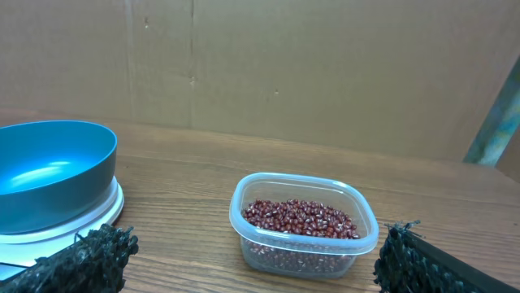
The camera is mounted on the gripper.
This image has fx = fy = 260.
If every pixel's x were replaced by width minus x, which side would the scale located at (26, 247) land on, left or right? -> Right
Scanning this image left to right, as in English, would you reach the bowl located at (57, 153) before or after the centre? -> Before
